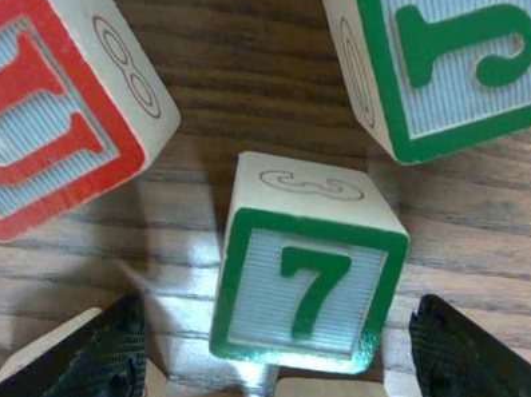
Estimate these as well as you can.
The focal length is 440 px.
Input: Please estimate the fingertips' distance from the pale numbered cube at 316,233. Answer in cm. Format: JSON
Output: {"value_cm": 3.5}
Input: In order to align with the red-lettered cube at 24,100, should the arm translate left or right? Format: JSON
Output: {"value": "left"}
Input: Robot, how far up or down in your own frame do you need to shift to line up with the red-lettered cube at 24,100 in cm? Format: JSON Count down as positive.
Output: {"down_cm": -5.4}
